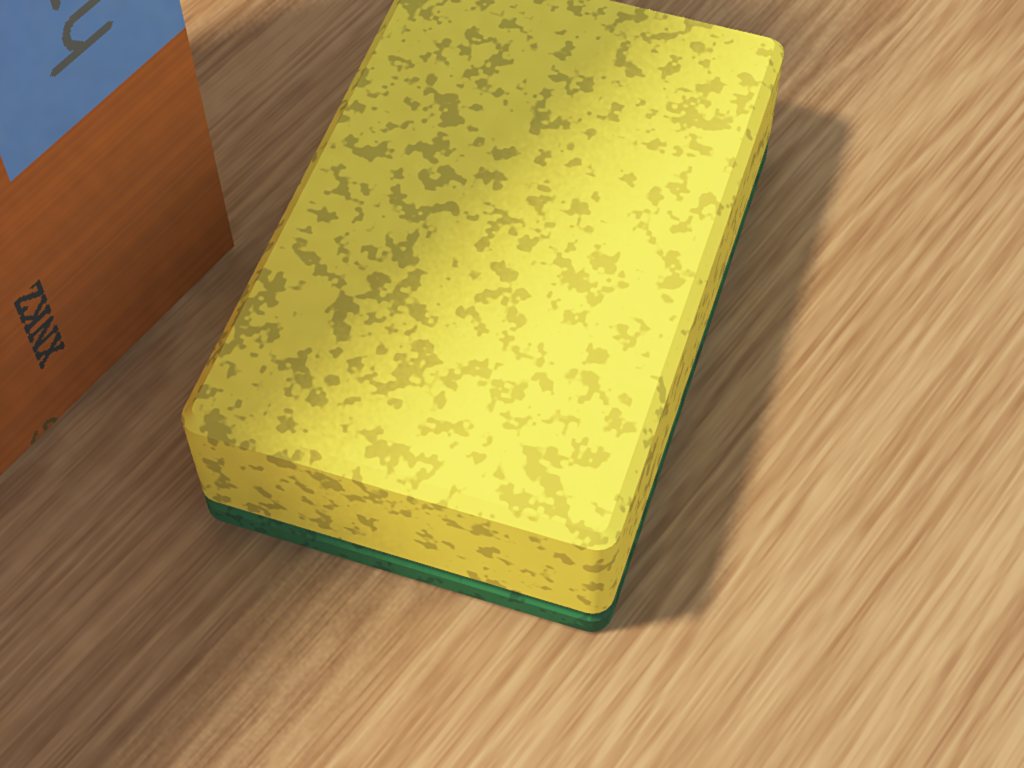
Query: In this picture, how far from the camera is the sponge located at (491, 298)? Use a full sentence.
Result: The distance from the camera to the sponge located at (491, 298) is 11.6 in.
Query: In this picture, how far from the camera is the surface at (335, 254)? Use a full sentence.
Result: The distance from the camera to the surface at (335, 254) is 11.8 in.
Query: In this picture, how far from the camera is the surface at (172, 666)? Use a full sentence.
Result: The distance from the camera to the surface at (172, 666) is 11.6 in.
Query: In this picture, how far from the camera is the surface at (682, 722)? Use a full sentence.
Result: The distance from the camera to the surface at (682, 722) is 11.4 in.
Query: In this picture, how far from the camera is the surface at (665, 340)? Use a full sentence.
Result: The distance from the camera to the surface at (665, 340) is 11.4 in.
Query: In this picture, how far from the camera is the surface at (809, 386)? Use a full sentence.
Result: The distance from the camera to the surface at (809, 386) is 12.8 in.
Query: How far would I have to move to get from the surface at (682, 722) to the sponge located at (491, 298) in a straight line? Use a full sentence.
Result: As the crow flies, the surface at (682, 722) to the sponge located at (491, 298) is 3.0 in.
